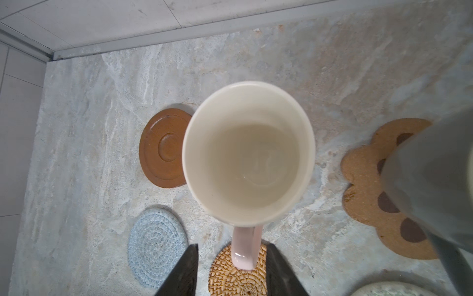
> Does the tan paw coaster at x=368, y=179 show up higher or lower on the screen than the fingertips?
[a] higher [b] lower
[a]
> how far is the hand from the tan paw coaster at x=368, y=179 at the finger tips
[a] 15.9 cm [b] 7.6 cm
[a]
